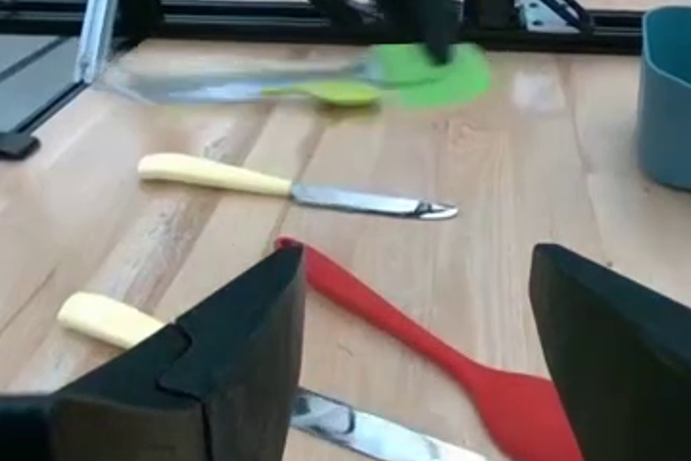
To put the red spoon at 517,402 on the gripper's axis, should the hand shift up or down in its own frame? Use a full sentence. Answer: In the gripper frame, pointing straight at the red spoon at 517,402 requires the gripper to move down.
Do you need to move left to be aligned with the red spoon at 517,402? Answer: no
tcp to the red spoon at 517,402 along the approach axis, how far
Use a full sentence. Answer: In the gripper's forward direction, the gap from the tips to the red spoon at 517,402 measures 0.117 meters.
